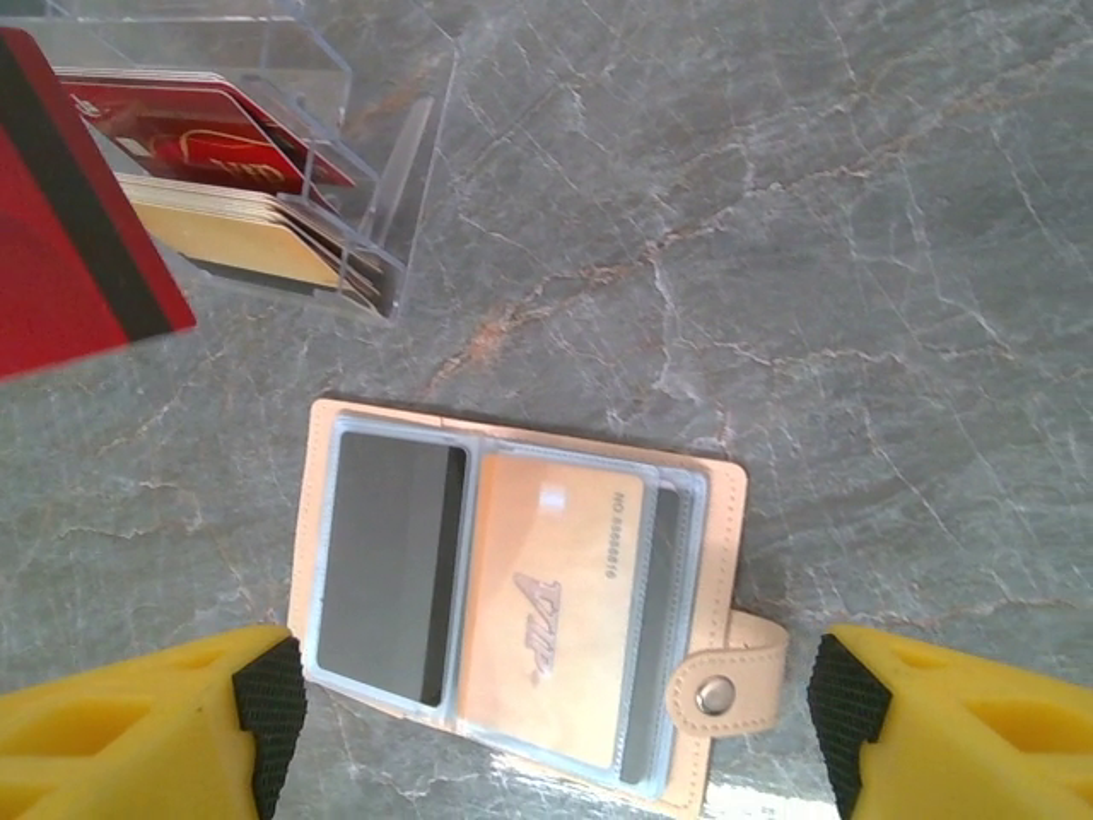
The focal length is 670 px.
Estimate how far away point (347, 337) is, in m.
0.251
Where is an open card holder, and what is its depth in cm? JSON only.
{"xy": [470, 583], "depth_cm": 21.5}
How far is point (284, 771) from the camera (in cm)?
8.8
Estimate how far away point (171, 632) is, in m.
0.286
